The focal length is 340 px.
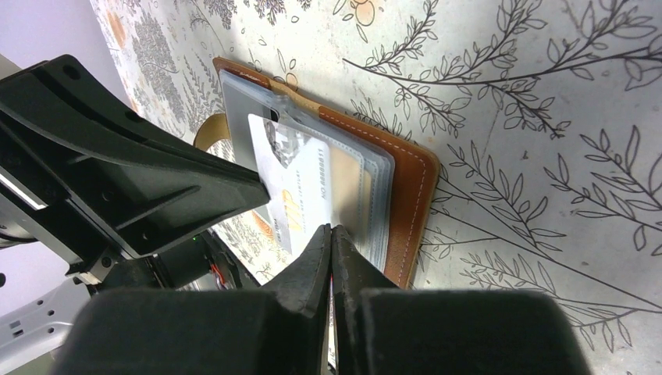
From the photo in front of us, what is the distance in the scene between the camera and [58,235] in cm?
16.2

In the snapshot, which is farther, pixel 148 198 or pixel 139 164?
pixel 148 198

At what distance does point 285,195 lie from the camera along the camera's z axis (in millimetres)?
173

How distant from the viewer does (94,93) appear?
169mm

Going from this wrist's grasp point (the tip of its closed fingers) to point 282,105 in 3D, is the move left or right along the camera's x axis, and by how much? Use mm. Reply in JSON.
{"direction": "left", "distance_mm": 23}

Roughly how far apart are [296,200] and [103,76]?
582 millimetres

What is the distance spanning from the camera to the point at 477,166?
10.0cm

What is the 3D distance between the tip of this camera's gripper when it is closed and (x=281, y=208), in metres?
0.043

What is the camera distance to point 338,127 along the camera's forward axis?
0.136m

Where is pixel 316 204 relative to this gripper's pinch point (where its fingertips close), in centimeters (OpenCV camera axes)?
(-0.7, -1.2, 0.8)

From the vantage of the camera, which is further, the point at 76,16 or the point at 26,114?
the point at 76,16

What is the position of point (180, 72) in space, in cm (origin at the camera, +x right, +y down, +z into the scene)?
(-13.1, -10.2, 28.7)

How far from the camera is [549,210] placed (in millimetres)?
88

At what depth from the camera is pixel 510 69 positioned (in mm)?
82

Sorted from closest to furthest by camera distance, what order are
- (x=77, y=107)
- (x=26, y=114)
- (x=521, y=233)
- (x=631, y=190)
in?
(x=631, y=190) → (x=521, y=233) → (x=26, y=114) → (x=77, y=107)

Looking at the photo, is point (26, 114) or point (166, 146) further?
point (166, 146)

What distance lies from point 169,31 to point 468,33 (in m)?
0.260

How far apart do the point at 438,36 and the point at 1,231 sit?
230mm

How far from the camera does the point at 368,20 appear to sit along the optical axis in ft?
0.360

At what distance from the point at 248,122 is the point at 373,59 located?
0.091 meters

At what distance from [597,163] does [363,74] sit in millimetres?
76

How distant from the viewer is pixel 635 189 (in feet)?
0.236

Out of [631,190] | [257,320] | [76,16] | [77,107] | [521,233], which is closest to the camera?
[257,320]

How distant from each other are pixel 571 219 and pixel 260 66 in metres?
0.153

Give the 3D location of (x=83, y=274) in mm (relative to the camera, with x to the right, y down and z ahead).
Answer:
(-127, 42, 169)

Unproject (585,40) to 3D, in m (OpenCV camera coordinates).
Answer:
(0.052, -0.031, 0.068)

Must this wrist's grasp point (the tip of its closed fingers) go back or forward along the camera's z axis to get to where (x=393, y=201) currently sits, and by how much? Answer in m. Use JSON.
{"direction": "back", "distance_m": 0.021}
